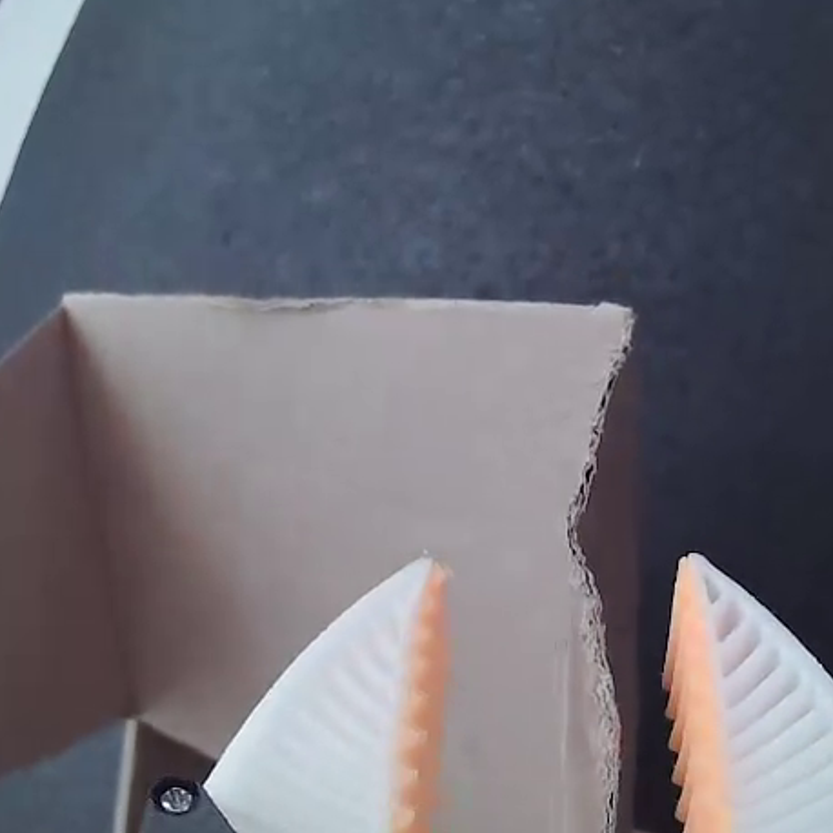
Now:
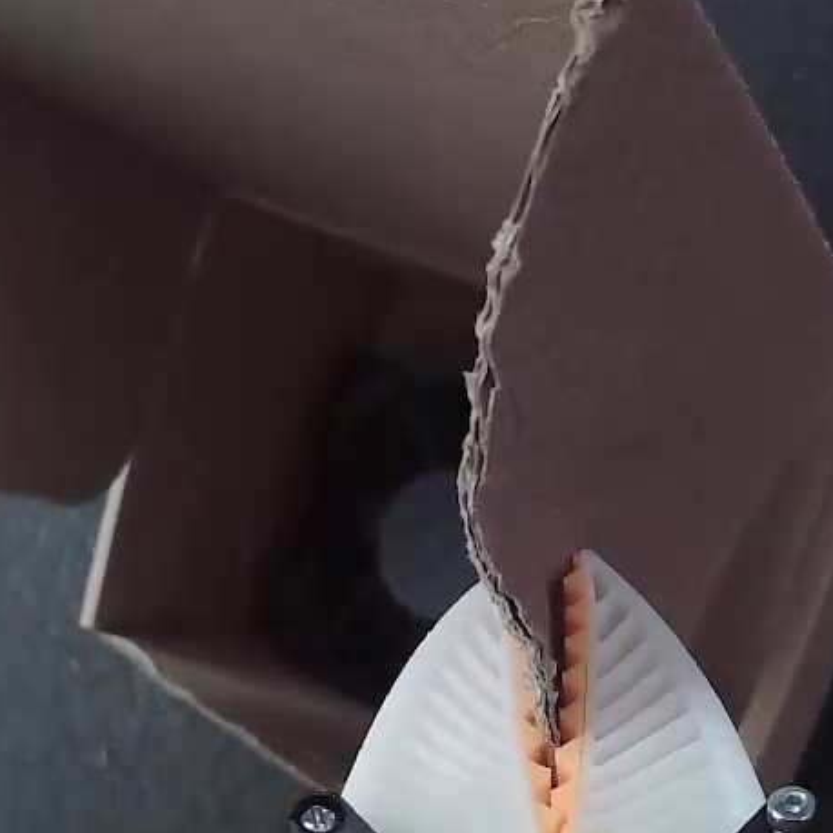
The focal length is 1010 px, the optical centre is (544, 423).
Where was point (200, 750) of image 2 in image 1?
out of view
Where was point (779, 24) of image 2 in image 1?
[699, 497]
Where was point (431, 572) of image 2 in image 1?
out of view
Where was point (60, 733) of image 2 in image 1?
out of view
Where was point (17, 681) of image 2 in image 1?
out of view
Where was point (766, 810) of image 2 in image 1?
on the gripper
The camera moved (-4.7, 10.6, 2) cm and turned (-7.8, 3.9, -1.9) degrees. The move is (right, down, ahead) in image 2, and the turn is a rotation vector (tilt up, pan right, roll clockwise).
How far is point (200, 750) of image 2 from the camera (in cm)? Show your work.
In image 1: out of view, so can't triangulate
Depth by eye ≈ 33.0 cm
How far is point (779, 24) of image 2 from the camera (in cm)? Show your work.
In image 1: (699, 497)
Lens distortion: too large to triangulate
Depth by eye ≈ 28.2 cm
